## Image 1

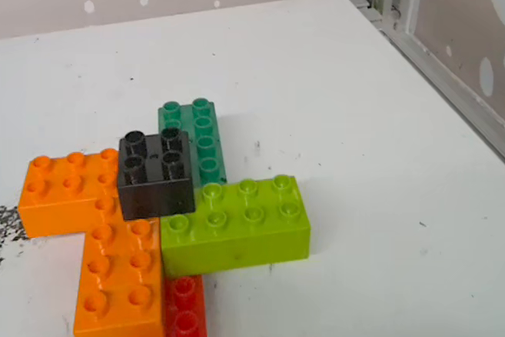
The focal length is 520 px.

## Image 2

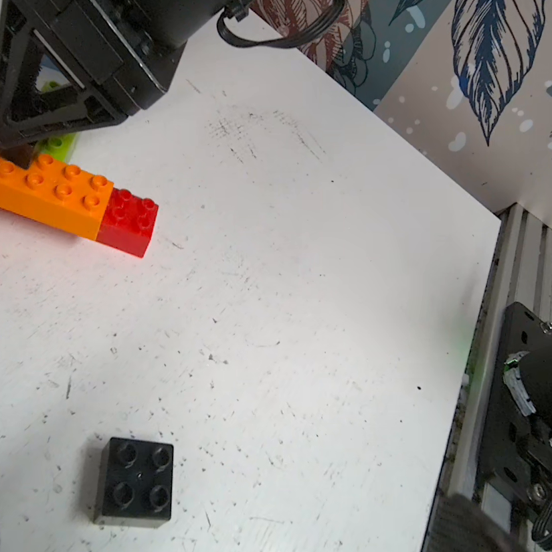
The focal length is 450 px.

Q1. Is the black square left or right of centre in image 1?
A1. left

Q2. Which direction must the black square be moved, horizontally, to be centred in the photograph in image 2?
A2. right

